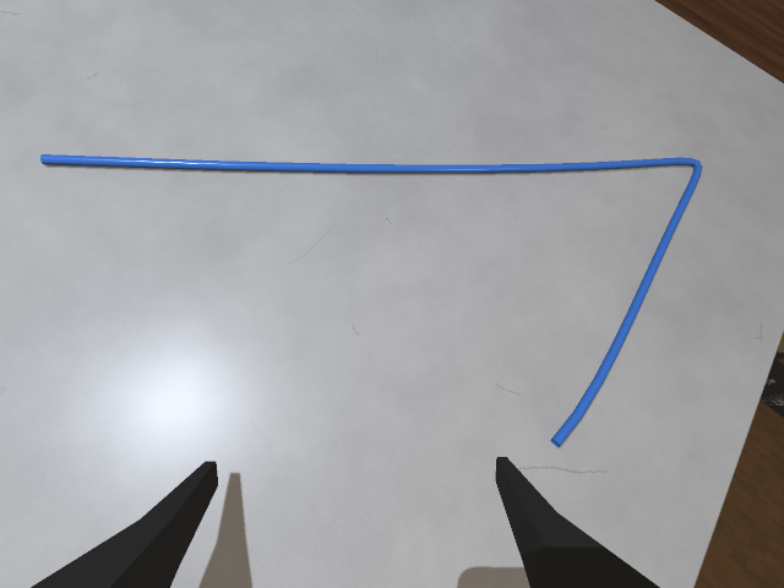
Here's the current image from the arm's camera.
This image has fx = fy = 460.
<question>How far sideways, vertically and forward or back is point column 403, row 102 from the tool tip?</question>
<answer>0.9 inches right, 5.9 inches up and 5.5 inches forward from the fingertips.</answer>
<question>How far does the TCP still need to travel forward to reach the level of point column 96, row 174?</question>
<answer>Something like 3.2 inches.</answer>
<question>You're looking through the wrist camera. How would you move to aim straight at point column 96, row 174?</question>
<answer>5.0 inches left and 4.2 inches up, roughly.</answer>
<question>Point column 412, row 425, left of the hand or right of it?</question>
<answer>right</answer>
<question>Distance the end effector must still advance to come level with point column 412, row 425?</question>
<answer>Roughly 1.3 inches ahead of the tips.</answer>
